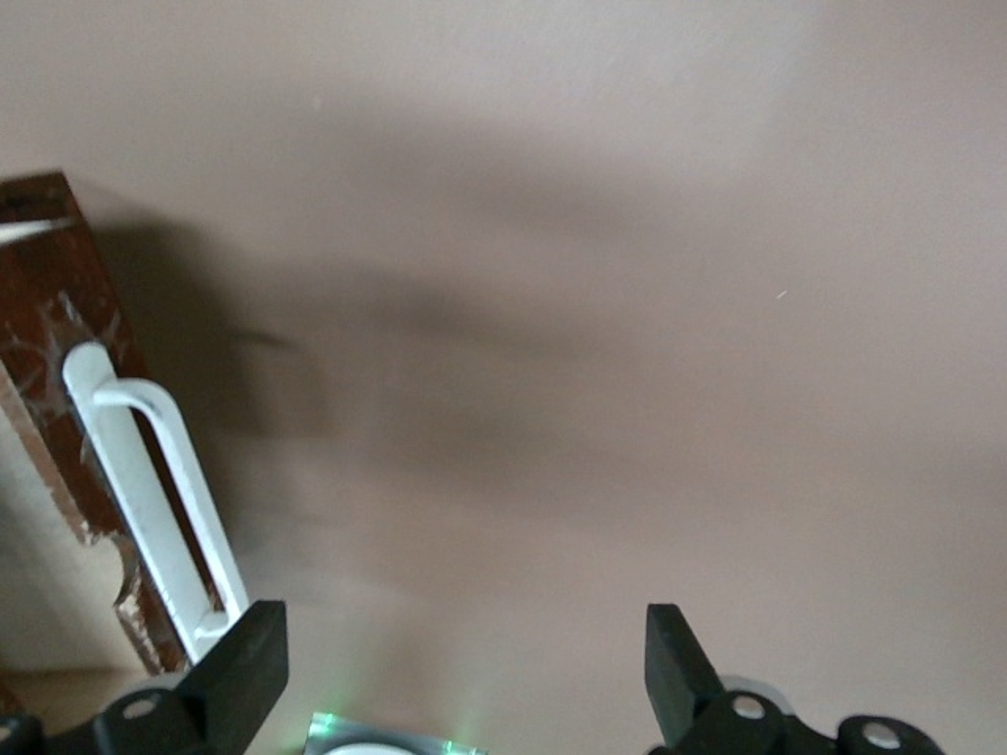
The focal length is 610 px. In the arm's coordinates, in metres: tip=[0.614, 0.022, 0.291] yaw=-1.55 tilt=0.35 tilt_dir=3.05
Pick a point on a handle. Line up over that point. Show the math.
Handle: at (159, 504)
Spot straight below the gripper: (504, 249)
Offset right in the picture ≈ -0.186 m
Offset up in the picture ≈ -0.093 m
Picture right, in the arm's axes = (cos(yaw), sin(yaw)) = (cos(-1.55), sin(-1.55)) = (0.021, -1.000)
Picture up, in the arm's axes = (-sin(yaw), cos(yaw)) = (1.000, 0.021)
Move = offset right * picture right + offset up * picture up = -0.186 * (0.021, -1.000) + (-0.093) * (1.000, 0.021) = (-0.097, 0.184) m
Target = tip + move = (0.614, 0.022) + (-0.097, 0.184) = (0.517, 0.206) m
Length of the move = sqrt((-0.097)^2 + 0.184^2) = 0.208 m
Already lined up (within 0.02 m)? 0.208 >= 0.02, so no
